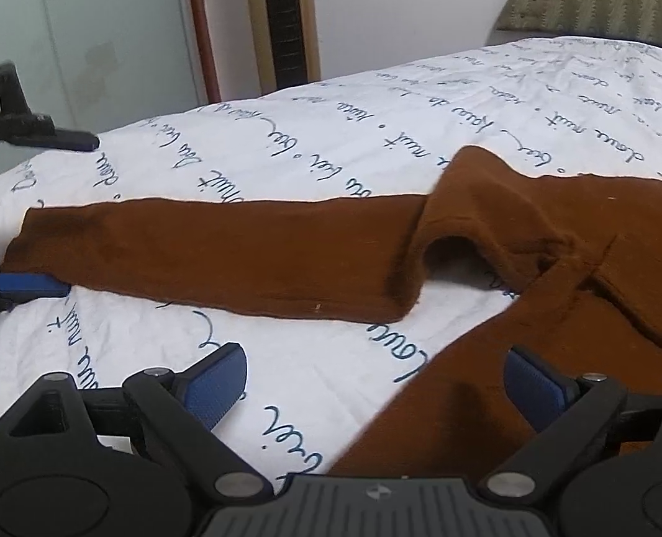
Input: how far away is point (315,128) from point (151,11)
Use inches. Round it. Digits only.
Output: 32
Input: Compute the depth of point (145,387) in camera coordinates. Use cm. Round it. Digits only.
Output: 9
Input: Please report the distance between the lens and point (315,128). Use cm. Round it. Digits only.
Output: 37
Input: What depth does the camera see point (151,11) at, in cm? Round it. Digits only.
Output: 88
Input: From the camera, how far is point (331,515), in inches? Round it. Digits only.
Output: 2
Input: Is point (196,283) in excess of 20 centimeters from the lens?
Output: Yes.
